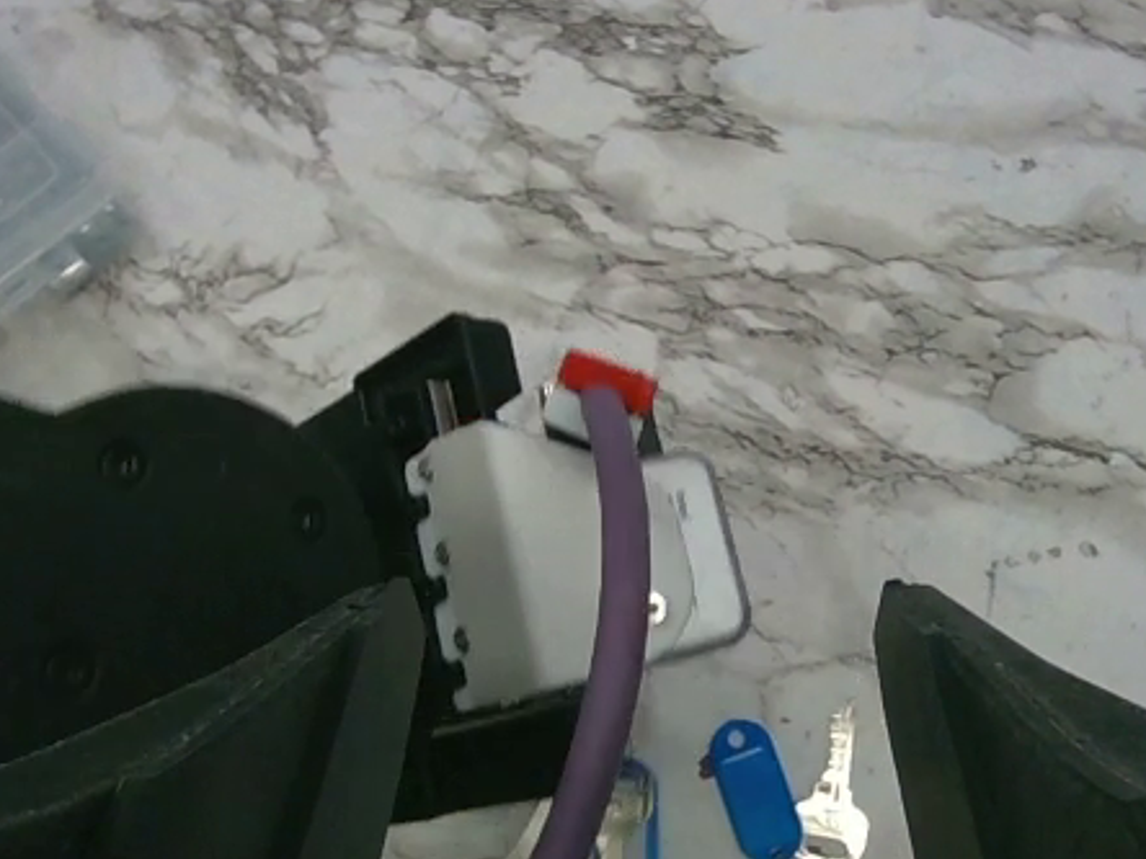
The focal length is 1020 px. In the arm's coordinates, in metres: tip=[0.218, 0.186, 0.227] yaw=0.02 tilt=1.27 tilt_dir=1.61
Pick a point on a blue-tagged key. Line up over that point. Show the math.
Blue-tagged key: pixel (754, 793)
Where the gripper would land: (723, 775)
Offset right in the image ≈ 0.010 m
Offset up in the image ≈ -0.006 m
Image right, in the arm's axes = (cos(yaw), sin(yaw)) = (cos(0.02), sin(0.02)) = (1.000, 0.020)
Image up, in the arm's axes = (-sin(yaw), cos(yaw)) = (-0.020, 1.000)
Move = offset right × image right + offset up × image up = 0.010 × (1.000, 0.020) + (-0.006) × (-0.020, 1.000) = (0.010, -0.006) m
New position = tip + move = (0.218, 0.186) + (0.010, -0.006) = (0.228, 0.180) m
Distance to move = √(0.010² + (-0.006)²) = 0.012 m
Lined up to begin with (within 0.02 m)? 0.012 < 0.02, so yes
